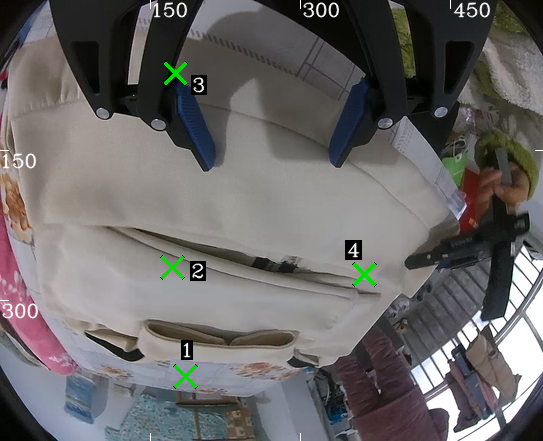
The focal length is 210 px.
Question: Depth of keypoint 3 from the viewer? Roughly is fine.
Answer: ~86 mm.

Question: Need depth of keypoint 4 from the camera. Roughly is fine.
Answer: ~207 mm.

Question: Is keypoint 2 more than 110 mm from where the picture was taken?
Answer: Yep.

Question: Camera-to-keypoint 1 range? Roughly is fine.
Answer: ~325 mm.

